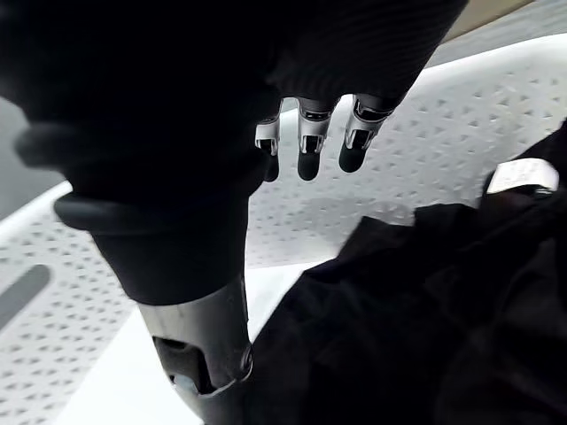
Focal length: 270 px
[request] Along the viewing direction, how far away is pixel column 161, row 326? (Unit: cm) Digits only.
[reply] 6.4
[request] nearer the camera? pixel column 228, row 235 or pixel column 45, row 405
[reply] pixel column 228, row 235
[request] Who's closer to the camera, pixel column 151, row 317 or pixel column 117, row 361?
[reply] pixel column 151, row 317
[request] please estimate depth for pixel column 63, row 355
(Unit: cm) Digits only.
[reply] 23.7
[request] Not the pixel distance, the real one: how far is pixel column 117, row 361 from pixel column 43, row 136? (Unit: cm) Digits only.
[reply] 26.9
[request] What is the depth value of pixel column 43, row 136? (Unit: cm) Digits only.
[reply] 4.9
